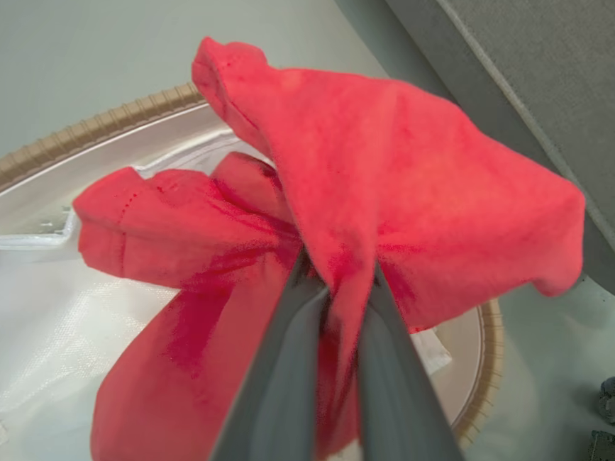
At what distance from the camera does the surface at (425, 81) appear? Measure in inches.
15.9 inches
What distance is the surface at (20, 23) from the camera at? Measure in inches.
12.1 inches
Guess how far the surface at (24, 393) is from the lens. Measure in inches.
8.0 inches
